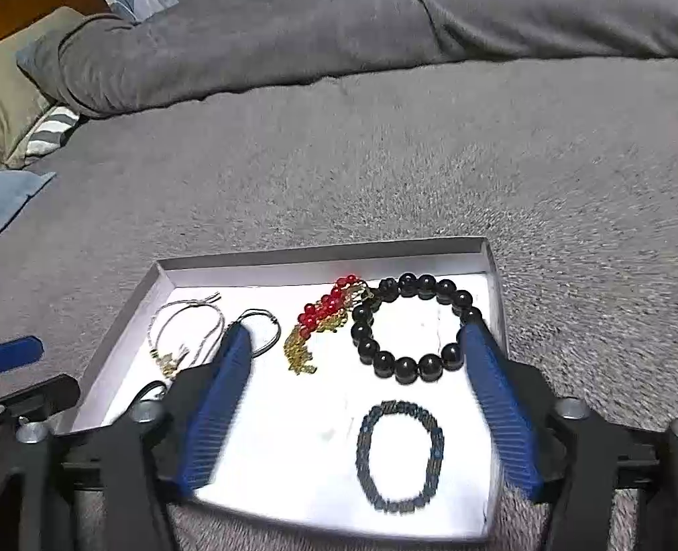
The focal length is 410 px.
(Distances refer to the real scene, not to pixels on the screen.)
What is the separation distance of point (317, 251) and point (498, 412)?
0.23 m

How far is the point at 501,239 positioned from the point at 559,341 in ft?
0.34

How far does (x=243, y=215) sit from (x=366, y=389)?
0.25m

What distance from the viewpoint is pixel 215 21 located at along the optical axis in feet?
2.83

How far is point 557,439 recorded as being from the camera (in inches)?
2.89

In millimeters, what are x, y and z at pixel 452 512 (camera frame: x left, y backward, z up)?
(-56, -183, -124)

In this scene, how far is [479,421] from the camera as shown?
0.21 meters

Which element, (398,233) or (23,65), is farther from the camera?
(23,65)

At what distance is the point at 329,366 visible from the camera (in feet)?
0.90

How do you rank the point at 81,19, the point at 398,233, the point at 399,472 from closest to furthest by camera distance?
the point at 399,472 → the point at 398,233 → the point at 81,19

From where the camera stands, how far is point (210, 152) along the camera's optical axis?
563mm

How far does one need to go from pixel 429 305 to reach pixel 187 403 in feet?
0.71

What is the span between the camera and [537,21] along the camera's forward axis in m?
0.49

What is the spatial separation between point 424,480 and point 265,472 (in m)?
0.09

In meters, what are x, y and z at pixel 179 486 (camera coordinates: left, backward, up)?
(0.031, -0.070, -0.042)

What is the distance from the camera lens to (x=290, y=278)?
331 mm

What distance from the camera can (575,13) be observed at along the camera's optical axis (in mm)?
460

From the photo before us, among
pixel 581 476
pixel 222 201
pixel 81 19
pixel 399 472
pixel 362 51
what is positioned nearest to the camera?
pixel 581 476

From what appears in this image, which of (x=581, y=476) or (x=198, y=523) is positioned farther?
(x=198, y=523)

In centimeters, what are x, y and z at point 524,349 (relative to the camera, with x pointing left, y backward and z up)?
(-11.5, -23.7, -4.8)

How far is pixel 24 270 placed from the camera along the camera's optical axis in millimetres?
492

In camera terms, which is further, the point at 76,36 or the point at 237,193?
the point at 76,36

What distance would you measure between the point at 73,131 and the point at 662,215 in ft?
4.01
